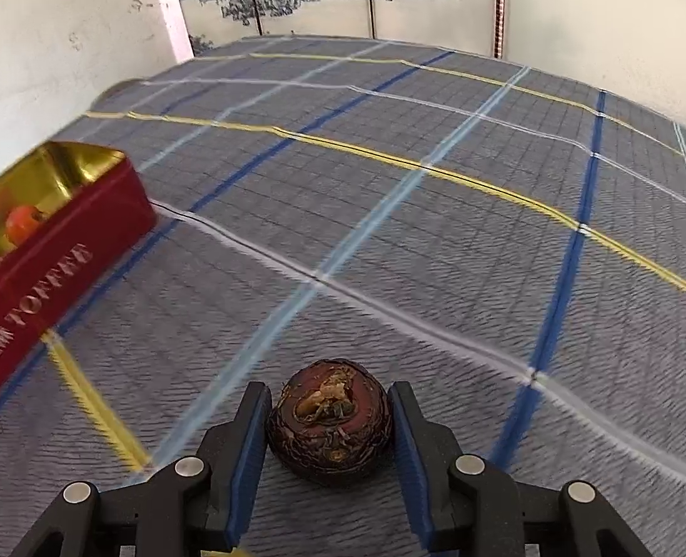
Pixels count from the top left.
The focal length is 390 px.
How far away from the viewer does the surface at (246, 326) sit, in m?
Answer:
Roughly 0.159 m
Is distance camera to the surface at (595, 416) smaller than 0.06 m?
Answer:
No
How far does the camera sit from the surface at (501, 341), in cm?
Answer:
Roughly 14.3 cm
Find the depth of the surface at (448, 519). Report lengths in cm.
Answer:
Roughly 6.3 cm
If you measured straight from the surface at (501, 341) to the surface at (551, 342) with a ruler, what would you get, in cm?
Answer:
Roughly 2.3 cm
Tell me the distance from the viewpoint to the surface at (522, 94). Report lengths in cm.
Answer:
Roughly 32.7 cm
